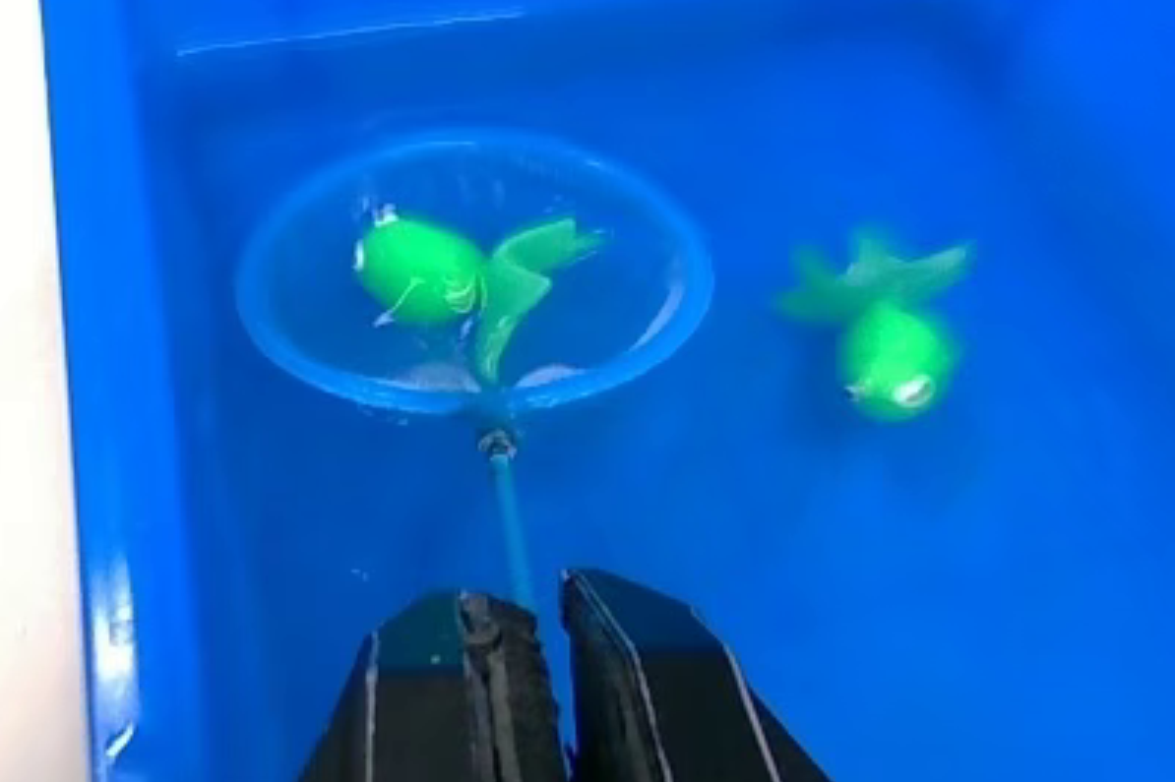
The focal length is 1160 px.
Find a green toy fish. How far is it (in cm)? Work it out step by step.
Pixel: (901, 352)
Edge pixels: (796, 318), (949, 335)
Size in the image = sqrt((949 - 796)^2 + (335 - 318)^2) = 154 px
Actual size: about 2.5 cm
Depth = focal length * actual size / size in the image = 1160 * 2.5 / 154 = 18.8 cm
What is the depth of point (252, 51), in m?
0.238
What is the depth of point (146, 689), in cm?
9.9
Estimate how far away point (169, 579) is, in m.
0.109
